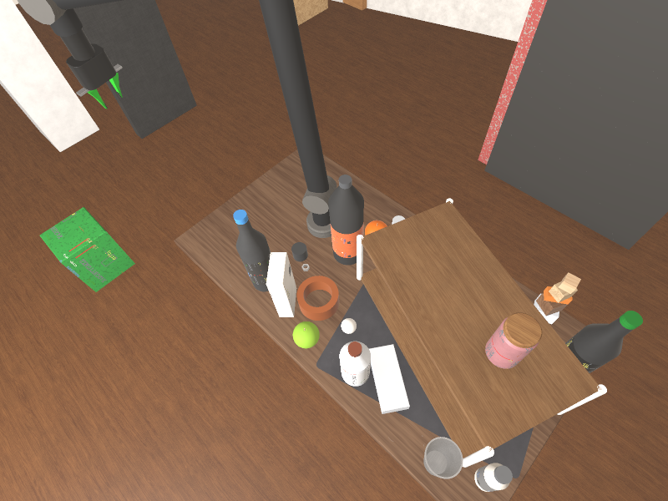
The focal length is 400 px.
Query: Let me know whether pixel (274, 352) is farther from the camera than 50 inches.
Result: Yep.
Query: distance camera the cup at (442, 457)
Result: 34.8 inches.
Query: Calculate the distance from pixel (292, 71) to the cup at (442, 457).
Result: 34.2 inches.
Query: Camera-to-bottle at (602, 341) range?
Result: 30.9 inches.
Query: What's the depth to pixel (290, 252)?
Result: 47.2 inches.
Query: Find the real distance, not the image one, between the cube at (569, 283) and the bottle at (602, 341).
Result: 6.2 inches.
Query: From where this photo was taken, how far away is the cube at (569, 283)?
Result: 35.6 inches.
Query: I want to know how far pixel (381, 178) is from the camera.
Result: 86.6 inches.
